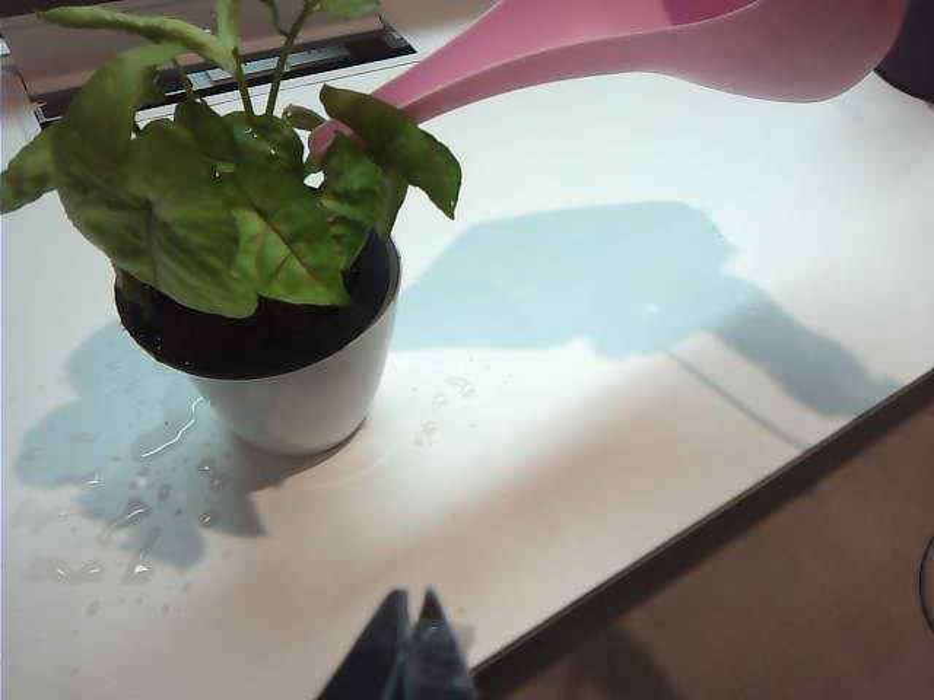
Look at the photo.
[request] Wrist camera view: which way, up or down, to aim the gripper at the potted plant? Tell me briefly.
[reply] The answer is up.
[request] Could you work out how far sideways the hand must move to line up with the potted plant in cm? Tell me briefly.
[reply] From here, 6.8 centimeters to the left.
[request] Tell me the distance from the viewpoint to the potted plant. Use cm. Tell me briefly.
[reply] I'd say 19.7 centimeters.
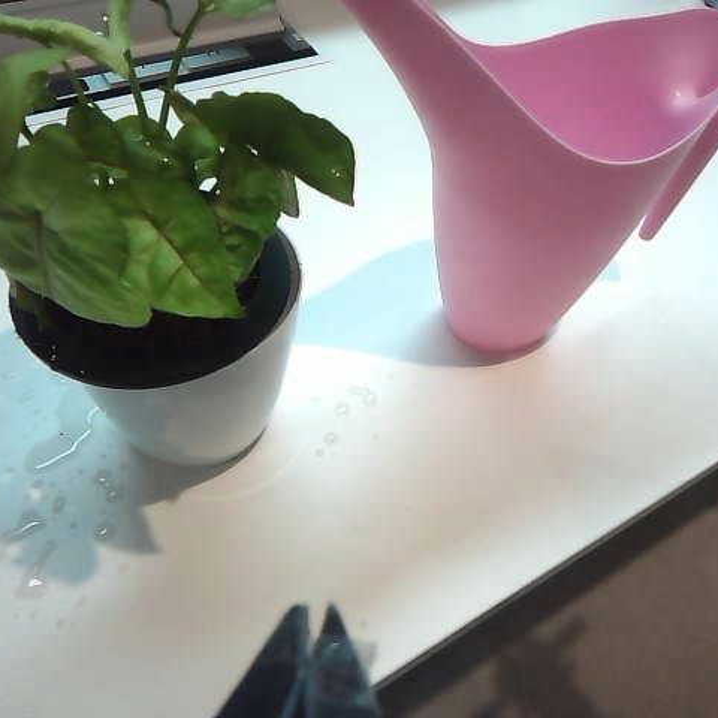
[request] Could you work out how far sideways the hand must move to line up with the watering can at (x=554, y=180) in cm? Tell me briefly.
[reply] From here, 8.9 centimeters to the right.
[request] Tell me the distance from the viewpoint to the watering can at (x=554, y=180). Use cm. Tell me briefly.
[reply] I'd say 32.7 centimeters.
